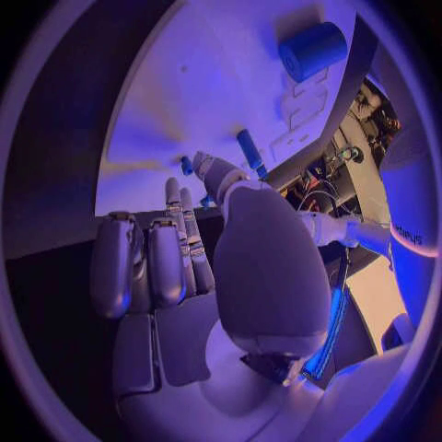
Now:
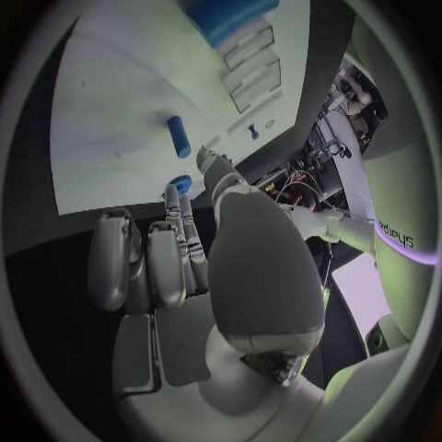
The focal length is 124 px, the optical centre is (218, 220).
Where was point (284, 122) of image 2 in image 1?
[313, 136]
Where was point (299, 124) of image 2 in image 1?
[323, 136]
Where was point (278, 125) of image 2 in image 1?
[309, 139]
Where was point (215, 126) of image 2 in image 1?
[265, 139]
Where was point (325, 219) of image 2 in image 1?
[344, 225]
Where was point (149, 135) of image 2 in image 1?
[215, 142]
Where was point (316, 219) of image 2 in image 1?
[336, 225]
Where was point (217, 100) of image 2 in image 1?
[274, 118]
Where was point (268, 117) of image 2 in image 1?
[304, 133]
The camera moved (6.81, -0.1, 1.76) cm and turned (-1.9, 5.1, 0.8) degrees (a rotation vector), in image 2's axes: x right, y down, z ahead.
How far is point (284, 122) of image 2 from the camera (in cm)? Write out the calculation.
Same point in image 1: (313, 136)
Lens distortion: too large to triangulate
Estimated depth ~ 24.3 cm
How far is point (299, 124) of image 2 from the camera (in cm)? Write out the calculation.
Same point in image 1: (323, 136)
Lens distortion: too large to triangulate
Estimated depth ~ 28.9 cm
